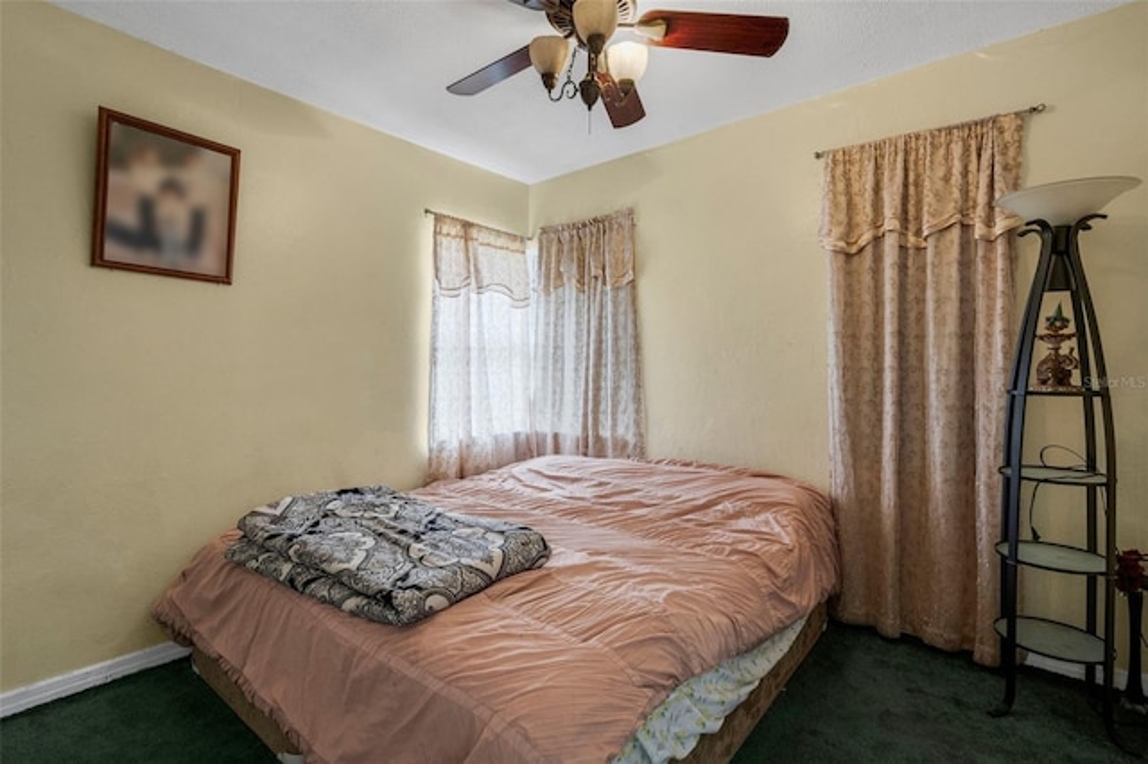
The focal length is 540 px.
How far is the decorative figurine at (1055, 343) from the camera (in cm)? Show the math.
Opposite edges: (1060, 302), (1055, 388)
True size: about 31.1 cm
Size in the image = sqrt((1060 - 1055)^2 + (388 - 302)^2) = 86 px
Distance from the camera = focal length * true size / size in the image = 540 * 31.1 / 86 = 195.3 cm
